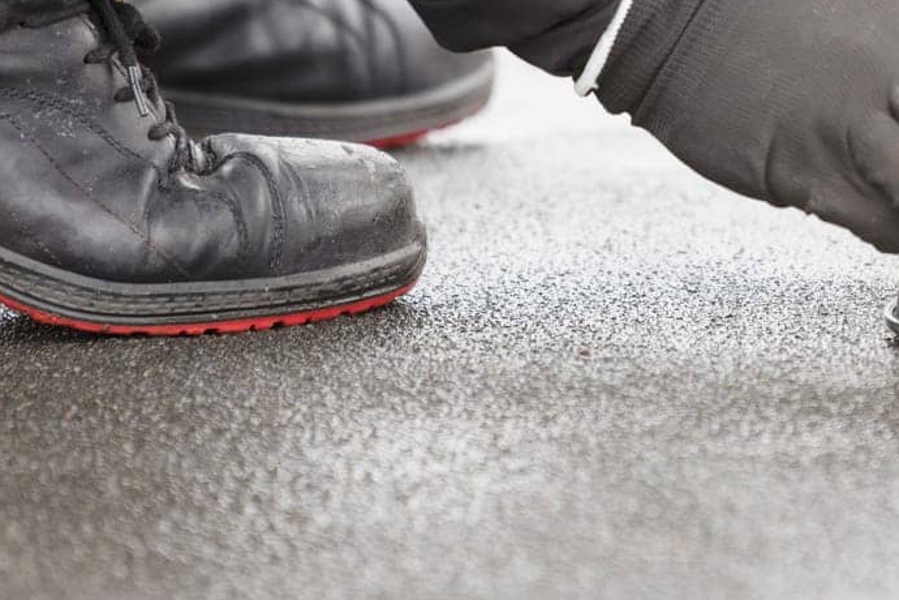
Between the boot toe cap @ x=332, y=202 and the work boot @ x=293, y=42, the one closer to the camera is the boot toe cap.
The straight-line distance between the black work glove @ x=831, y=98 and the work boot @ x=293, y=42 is 0.39 metres.
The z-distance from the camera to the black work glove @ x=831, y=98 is 1.04 metres.
